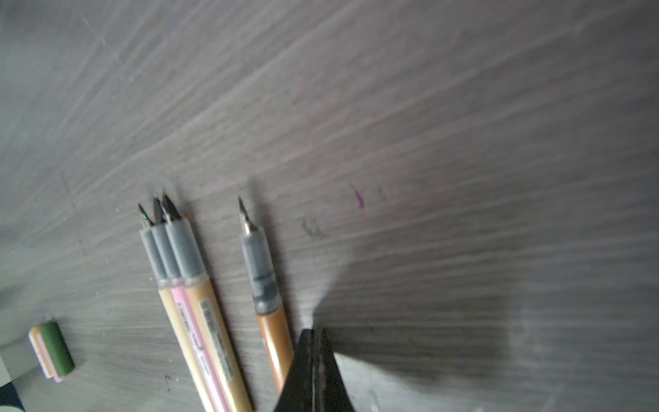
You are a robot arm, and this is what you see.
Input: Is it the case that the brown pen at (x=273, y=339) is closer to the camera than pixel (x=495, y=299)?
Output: No
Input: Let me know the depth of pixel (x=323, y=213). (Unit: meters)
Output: 0.086 m
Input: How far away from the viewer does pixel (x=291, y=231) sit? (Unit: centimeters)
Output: 9.3 cm
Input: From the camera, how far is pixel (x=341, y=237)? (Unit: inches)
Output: 3.3 in
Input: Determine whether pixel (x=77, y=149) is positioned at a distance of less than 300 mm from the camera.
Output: Yes
